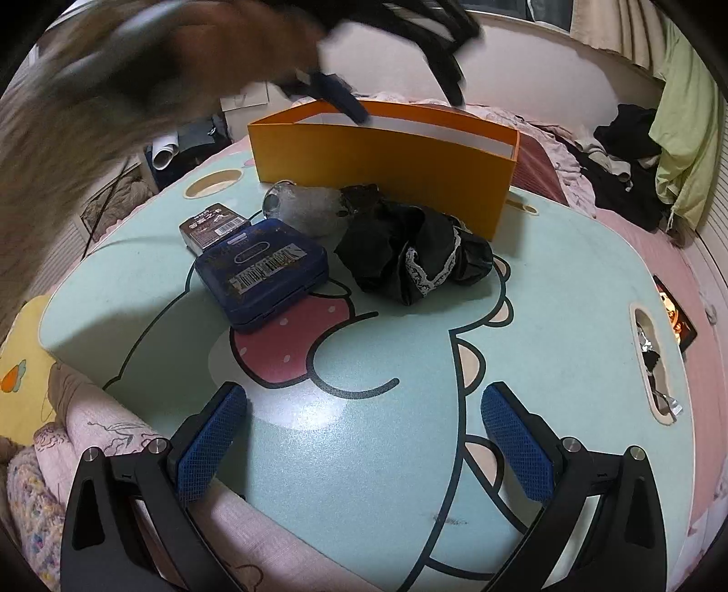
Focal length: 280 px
Calculate the distance from pixel (226, 108) to pixel (213, 275).
[A] 3407 mm [B] 15779 mm [C] 7332 mm [D] 1583 mm
[D] 1583 mm
How far away from the viewer does pixel (453, 158) sit?
[A] 96 mm [B] 166 mm
[B] 166 mm
What is the depth value of pixel (321, 385)?
[A] 57 mm [B] 28 mm [C] 118 mm
[C] 118 mm
pixel (495, 496) vs pixel (324, 260), which is further away
[A] pixel (324, 260) [B] pixel (495, 496)
[A] pixel (324, 260)
Camera-to-pixel (213, 275) range?
[A] 136 mm [B] 83 mm [C] 50 mm
[A] 136 mm
Quick one: depth of pixel (357, 324)?
[A] 140 mm [B] 245 mm
[A] 140 mm
In this picture, how far from the camera is pixel (226, 108)?
[A] 117 mm [B] 1113 mm [C] 525 mm [D] 248 mm
[B] 1113 mm
